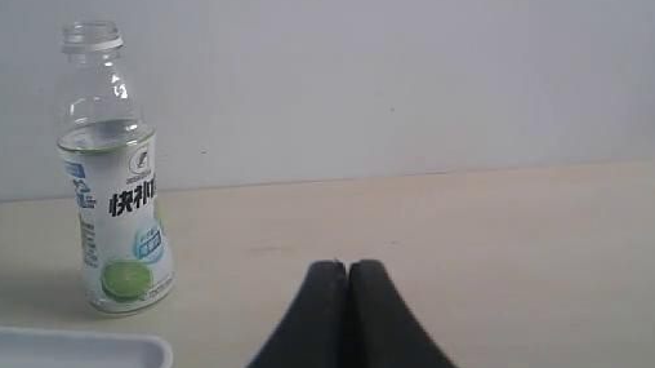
From where the picture was taken, the bottle is about 47.7 centimeters away.
Taking its longest dimension, the bottle measures about 22.9 centimeters.
In this image, the depth of the tray is roughly 46.0 centimeters.
A string stretched from the tray at (124, 363) to the bottle at (112, 194) would measure 12.2 centimeters.
